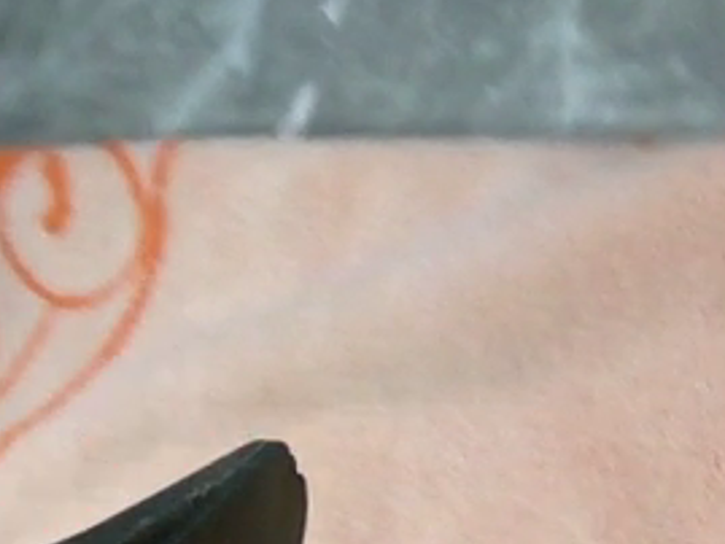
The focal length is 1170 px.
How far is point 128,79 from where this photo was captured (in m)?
0.393

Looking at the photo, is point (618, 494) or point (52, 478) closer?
point (618, 494)

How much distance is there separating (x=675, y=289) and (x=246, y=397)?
0.122 m

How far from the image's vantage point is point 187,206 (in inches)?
12.65

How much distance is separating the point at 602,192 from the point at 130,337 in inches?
5.88

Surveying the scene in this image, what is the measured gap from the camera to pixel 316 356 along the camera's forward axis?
29.7cm

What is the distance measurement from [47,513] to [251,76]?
0.135m

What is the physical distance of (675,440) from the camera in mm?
232

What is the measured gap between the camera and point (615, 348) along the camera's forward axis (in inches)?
9.58

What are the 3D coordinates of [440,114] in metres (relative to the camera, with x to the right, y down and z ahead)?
(0.021, -0.041, 0.312)

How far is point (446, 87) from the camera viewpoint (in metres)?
0.313

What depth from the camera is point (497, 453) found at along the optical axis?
260 millimetres

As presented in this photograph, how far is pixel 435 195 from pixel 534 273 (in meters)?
0.033

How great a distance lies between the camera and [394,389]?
0.281 m

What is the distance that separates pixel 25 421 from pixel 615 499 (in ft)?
0.619

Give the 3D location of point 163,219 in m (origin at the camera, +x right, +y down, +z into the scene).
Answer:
(-0.050, -0.013, 0.327)

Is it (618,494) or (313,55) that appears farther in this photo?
(313,55)

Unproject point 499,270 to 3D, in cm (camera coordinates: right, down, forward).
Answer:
(3.1, 0.0, 26.5)

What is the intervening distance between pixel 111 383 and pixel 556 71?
14.8cm

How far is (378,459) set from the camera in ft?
0.917
